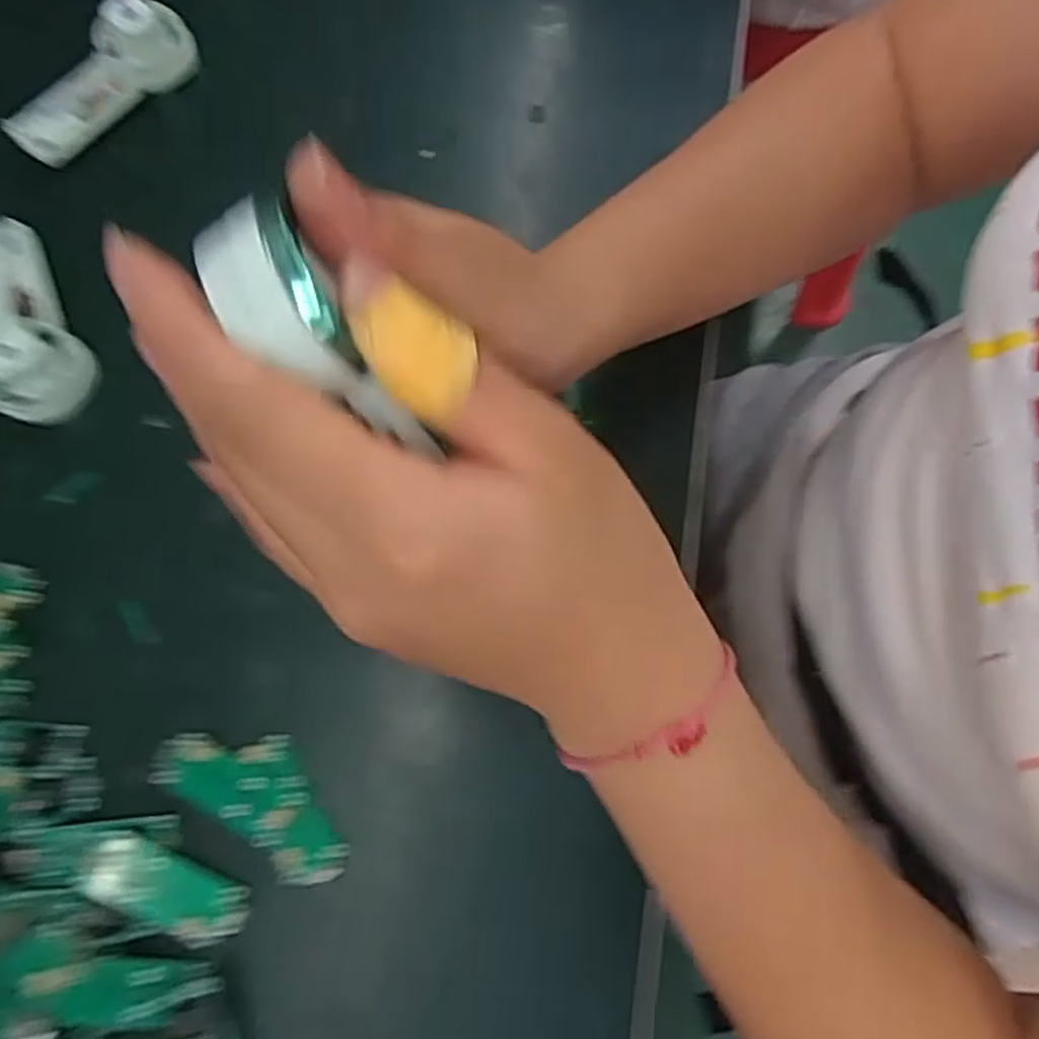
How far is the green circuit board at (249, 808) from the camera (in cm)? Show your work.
Edges: (164, 740), (342, 874)
Physical size ≈ 7.8 cm
Apparent size = √((342 - 164)² + (874 - 740)²) = 223 px
Focal length ≈ 790 px
Depth = focal length · physical size / apparent size = 790 · 7.8 / 223 = 27.6 cm
